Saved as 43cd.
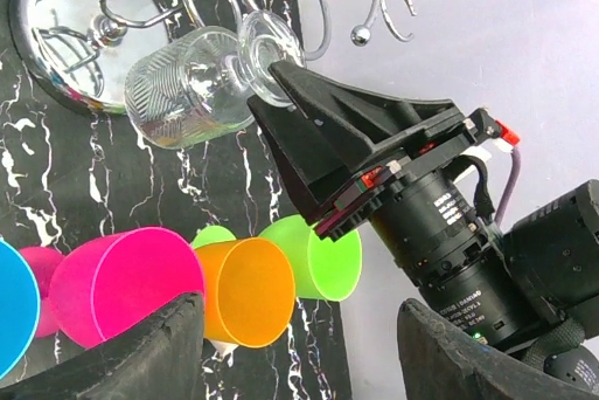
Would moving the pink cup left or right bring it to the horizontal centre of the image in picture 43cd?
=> Right
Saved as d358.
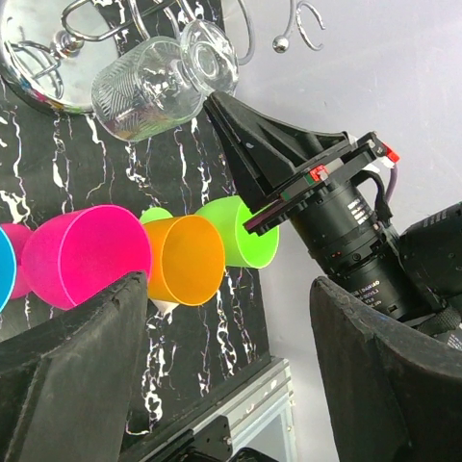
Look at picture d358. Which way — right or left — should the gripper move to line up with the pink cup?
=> Left
